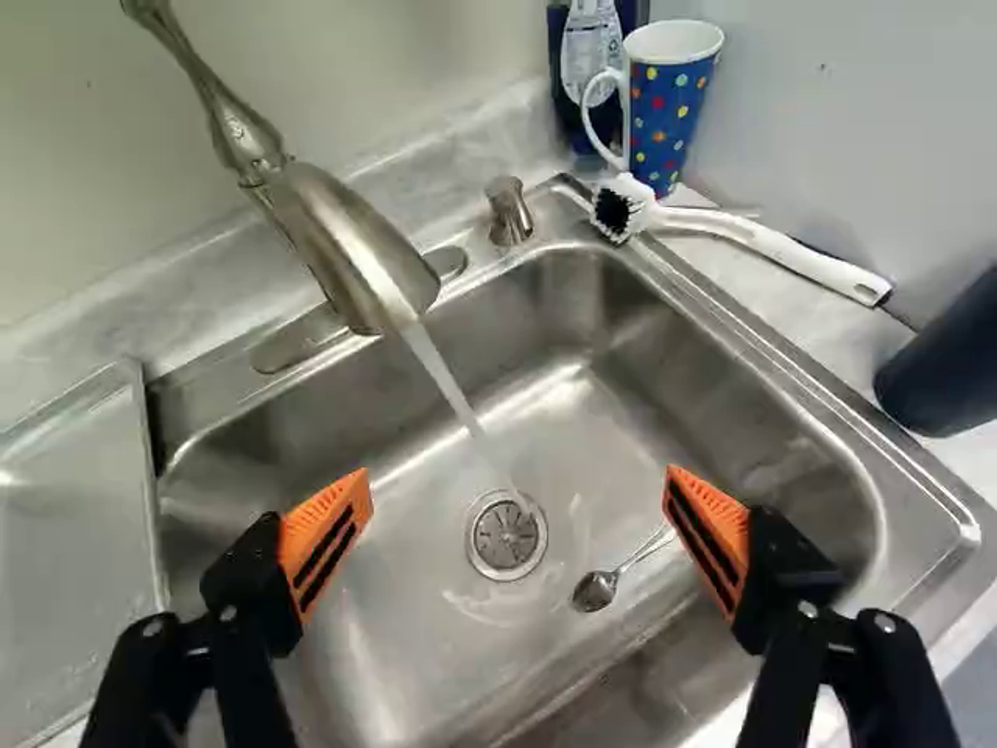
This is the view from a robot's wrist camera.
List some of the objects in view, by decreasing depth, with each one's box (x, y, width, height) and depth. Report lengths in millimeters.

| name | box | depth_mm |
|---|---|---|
| stainless steel sink | [153, 178, 844, 570] | 553 |
| metal sink strainer | [467, 489, 81, 92] | 496 |
| metal spoon | [572, 527, 104, 85] | 442 |
| metal faucet | [486, 176, 48, 72] | 428 |
| white dish brush | [590, 173, 303, 134] | 381 |
| dish soap bottle | [547, 0, 89, 154] | 362 |
| blue polka dot mug | [581, 20, 143, 178] | 330 |
| metal faucet | [122, 0, 319, 335] | 173 |

